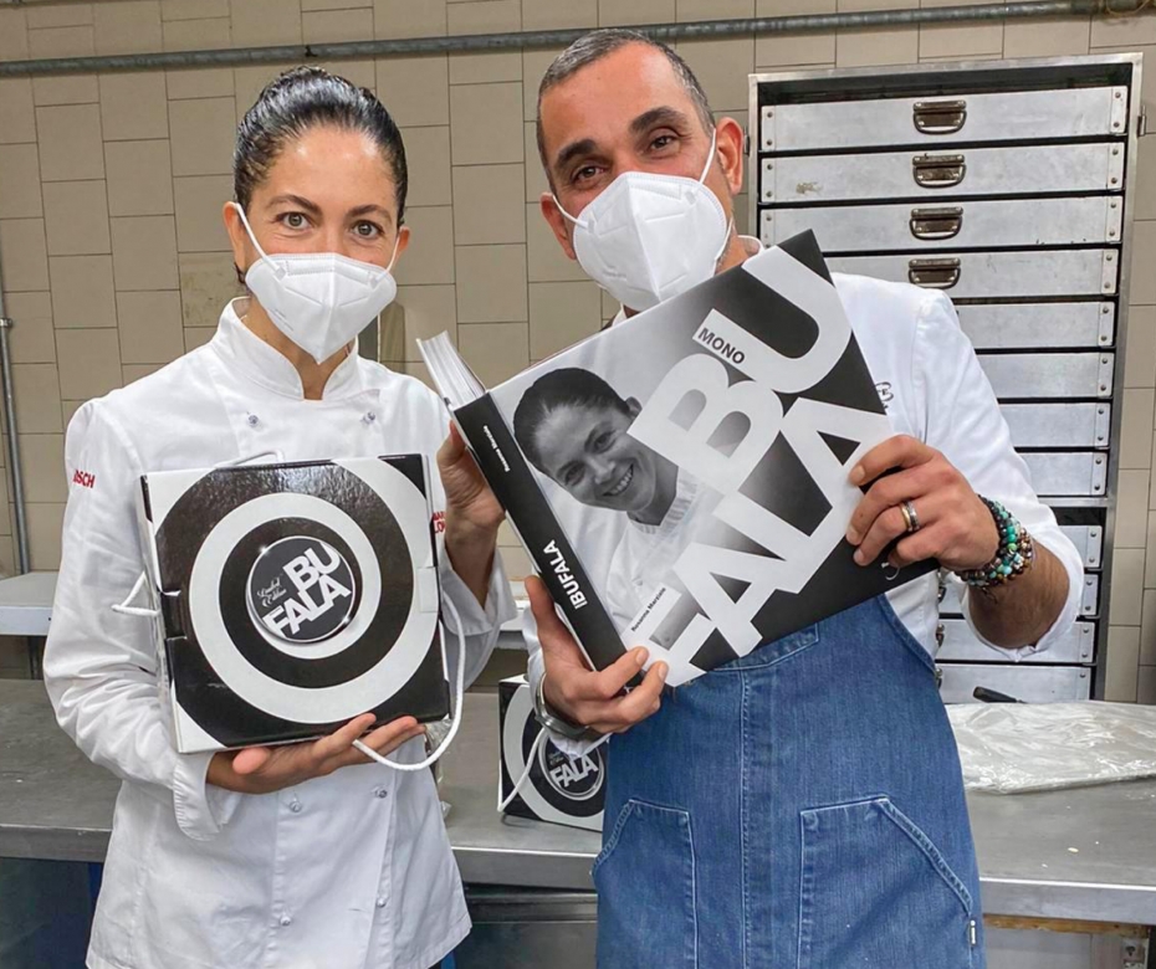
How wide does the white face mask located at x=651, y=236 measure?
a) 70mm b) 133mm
b)
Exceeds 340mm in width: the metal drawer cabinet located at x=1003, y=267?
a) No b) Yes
b)
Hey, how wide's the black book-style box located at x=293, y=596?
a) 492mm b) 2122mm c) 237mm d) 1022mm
c)
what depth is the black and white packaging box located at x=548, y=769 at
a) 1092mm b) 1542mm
b)
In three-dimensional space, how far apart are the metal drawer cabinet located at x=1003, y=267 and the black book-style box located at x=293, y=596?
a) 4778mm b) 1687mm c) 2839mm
b)
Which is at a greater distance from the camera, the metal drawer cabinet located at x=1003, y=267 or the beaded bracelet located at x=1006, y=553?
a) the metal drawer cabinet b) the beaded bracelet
a)
